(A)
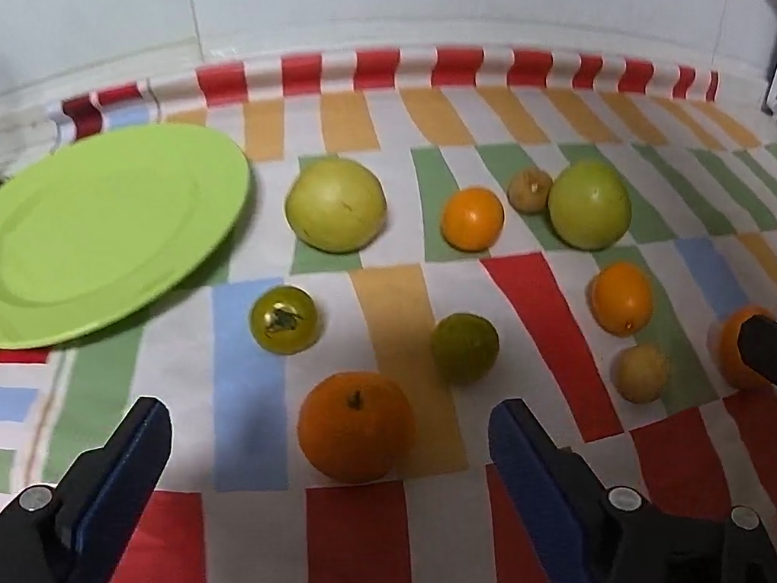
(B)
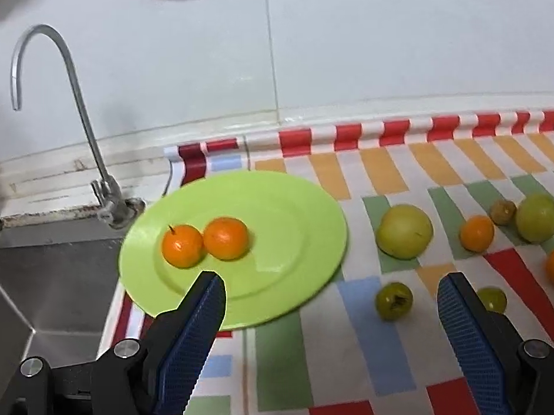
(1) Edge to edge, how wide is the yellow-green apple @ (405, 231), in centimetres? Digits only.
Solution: 4.8
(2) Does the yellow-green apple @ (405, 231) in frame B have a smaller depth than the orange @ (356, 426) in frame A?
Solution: No
